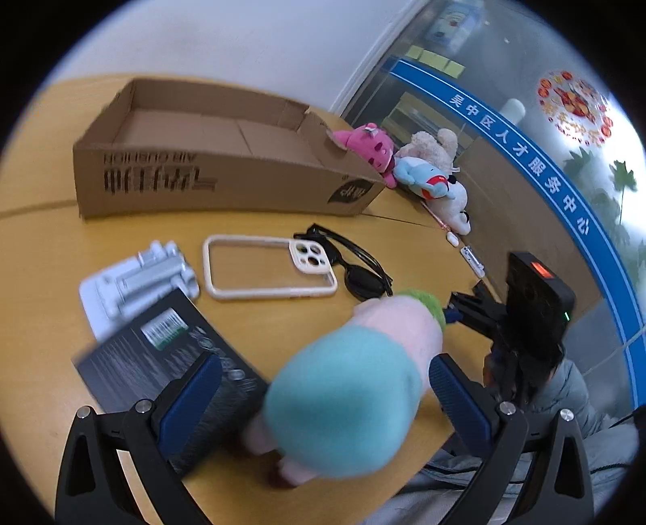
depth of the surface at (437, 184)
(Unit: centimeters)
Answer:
~56.5 cm
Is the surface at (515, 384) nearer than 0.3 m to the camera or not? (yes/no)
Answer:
Yes
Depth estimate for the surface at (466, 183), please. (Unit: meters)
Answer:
~0.686 m
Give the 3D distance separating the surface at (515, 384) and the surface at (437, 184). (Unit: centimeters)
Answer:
~56.6 cm
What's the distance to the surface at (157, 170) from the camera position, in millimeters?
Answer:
~190 mm
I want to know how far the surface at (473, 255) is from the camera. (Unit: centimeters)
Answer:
~65.7 cm
